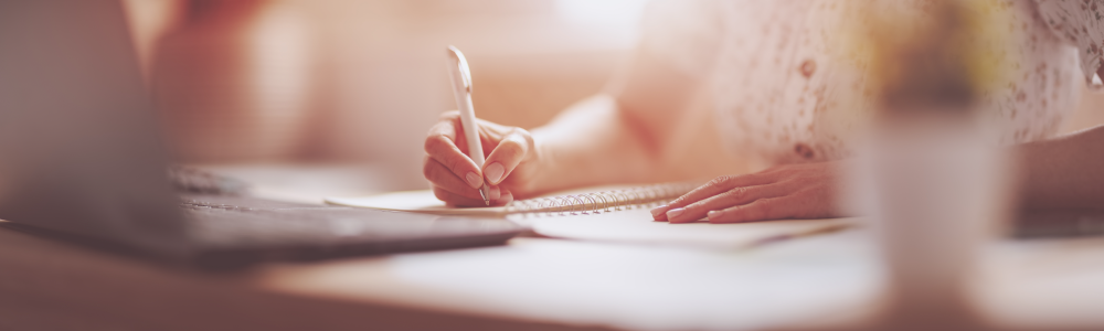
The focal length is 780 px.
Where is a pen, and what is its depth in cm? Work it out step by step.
Location: (466, 109)
Endpoints: (453, 46), (487, 204)
Size in the image = √((487 - 453)² + (204 - 46)²) = 162 px
True size ≈ 13.7 cm
Distance from the camera = focal length · true size / size in the image = 780 · 13.7 / 162 = 66.0 cm
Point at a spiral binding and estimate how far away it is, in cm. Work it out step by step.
Location: (601, 201)
Endpoints: (506, 210), (696, 185)
Size in the image = √((696 - 506)² + (210 - 185)²) = 192 px
True size ≈ 15.4 cm
Distance from the camera = focal length · true size / size in the image = 780 · 15.4 / 192 = 62.6 cm
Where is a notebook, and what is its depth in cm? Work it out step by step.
Location: (608, 219)
Endpoints: (326, 201), (856, 223)
Size in the image = √((856 - 326)² + (223 - 201)²) = 530 px
True size ≈ 37.8 cm
Distance from the camera = focal length · true size / size in the image = 780 · 37.8 / 530 = 55.6 cm
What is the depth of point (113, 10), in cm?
41.7
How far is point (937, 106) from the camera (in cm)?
27.5
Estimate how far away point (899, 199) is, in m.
0.28
